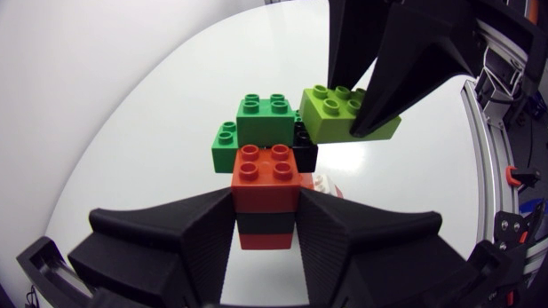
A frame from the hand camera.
depth at the small black brick at (305, 155) ... 0.114 metres
deeper object, the spot at pixel (368, 128) vs the spot at pixel (200, 124) ... the spot at pixel (200, 124)
depth reading for the green brick at (259, 125) ... 0.105 metres
